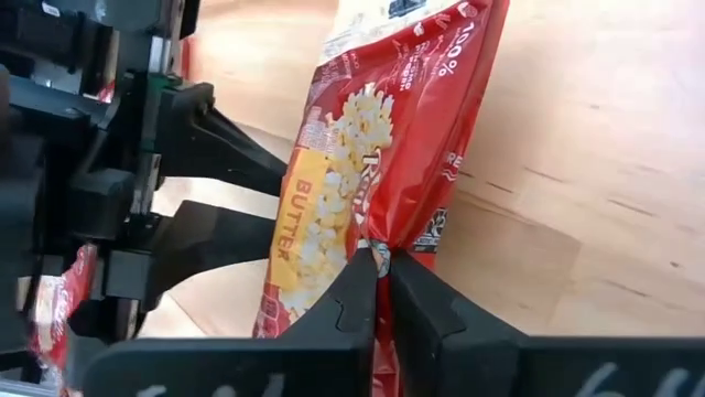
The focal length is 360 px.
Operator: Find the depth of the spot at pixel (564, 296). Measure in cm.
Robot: 11.0 centimetres
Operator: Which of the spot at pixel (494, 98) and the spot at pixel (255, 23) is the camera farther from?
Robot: the spot at pixel (255, 23)
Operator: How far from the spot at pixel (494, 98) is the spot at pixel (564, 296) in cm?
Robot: 7.1 centimetres
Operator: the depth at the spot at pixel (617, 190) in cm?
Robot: 10.5 centimetres
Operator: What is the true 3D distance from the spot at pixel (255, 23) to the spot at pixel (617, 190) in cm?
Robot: 21.8 centimetres
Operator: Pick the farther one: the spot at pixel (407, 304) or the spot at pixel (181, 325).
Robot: the spot at pixel (181, 325)
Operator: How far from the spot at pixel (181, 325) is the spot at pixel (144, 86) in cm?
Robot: 18.6 centimetres
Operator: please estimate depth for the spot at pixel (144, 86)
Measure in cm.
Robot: 12.0 centimetres
